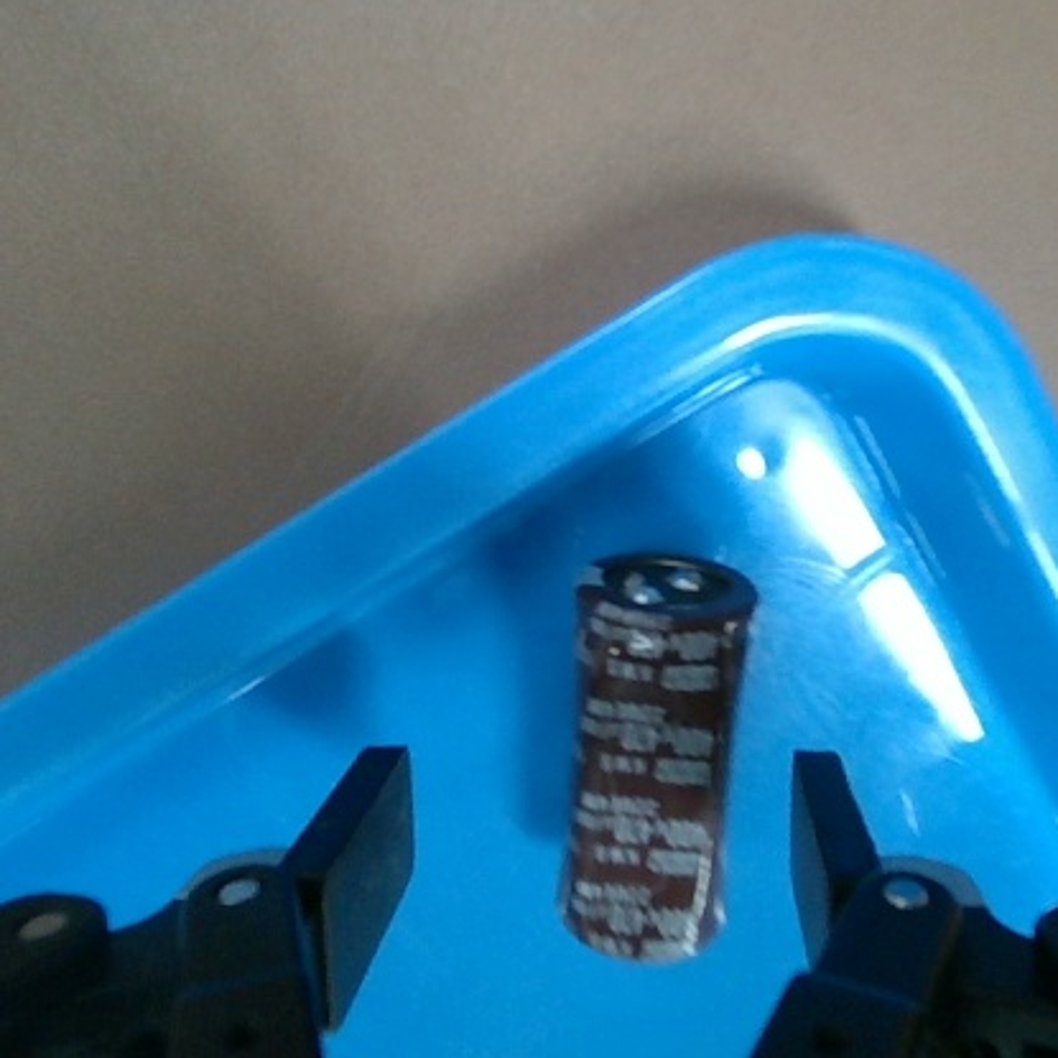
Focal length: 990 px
A card covers exactly one half of the image, right or left. Which half must it be if the part of the blue tray at [819, 419] is showing?
left
If this image were split down the middle into two tiles, which tile would lack the part of the blue tray at [819, 419], left or right?
left
